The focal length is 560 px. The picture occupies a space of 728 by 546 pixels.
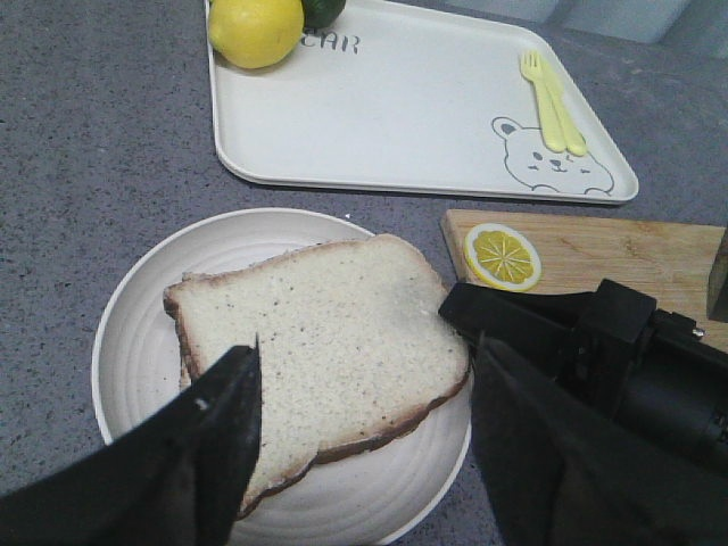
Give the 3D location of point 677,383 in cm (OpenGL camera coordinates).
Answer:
(11.9, -5.2, -21.4)

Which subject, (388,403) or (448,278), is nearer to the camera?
(388,403)

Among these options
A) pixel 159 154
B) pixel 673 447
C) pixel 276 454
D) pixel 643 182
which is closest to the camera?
pixel 673 447

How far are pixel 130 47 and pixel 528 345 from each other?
376 millimetres

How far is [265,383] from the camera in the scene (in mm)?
266

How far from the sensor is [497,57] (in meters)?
0.595

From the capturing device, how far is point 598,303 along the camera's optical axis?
221mm

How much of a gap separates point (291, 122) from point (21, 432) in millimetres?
275

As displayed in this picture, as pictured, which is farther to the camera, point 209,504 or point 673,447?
point 673,447

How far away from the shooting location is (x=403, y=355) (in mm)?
291

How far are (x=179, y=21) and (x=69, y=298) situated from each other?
28.1 centimetres

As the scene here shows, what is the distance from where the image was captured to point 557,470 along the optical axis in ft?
0.264

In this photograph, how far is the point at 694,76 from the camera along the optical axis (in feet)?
2.368

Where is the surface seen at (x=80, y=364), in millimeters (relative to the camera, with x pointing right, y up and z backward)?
(-143, -59, -282)

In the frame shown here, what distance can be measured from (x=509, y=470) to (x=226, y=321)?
0.693ft

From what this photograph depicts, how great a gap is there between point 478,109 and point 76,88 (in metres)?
0.335

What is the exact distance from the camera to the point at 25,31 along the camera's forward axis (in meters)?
0.416

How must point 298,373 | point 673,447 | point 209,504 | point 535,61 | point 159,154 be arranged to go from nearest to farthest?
point 209,504, point 673,447, point 298,373, point 159,154, point 535,61

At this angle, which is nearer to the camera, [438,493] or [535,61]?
[438,493]

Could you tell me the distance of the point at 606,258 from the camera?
16.75 inches

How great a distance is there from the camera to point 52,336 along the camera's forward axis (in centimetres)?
28.7

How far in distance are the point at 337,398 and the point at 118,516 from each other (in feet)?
0.700

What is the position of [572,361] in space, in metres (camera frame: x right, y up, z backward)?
(0.084, -0.046, -0.227)
